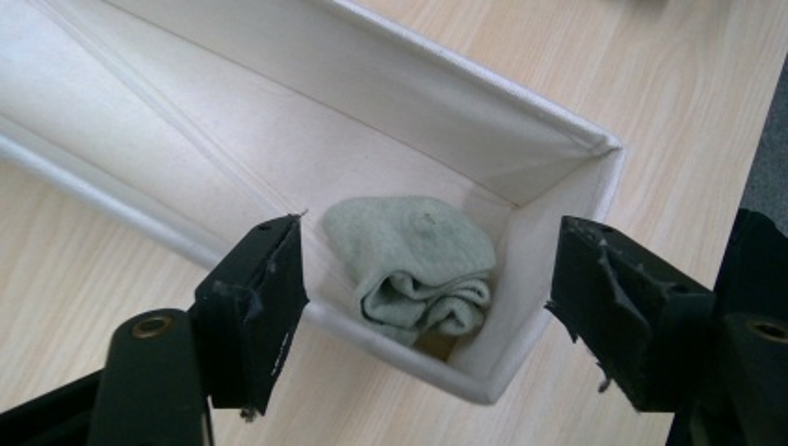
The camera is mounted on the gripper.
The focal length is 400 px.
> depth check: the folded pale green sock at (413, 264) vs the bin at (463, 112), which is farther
The folded pale green sock.
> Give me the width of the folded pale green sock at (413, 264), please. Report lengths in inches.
3.0 in.
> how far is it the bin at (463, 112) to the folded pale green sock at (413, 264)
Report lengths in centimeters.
7.5 cm.
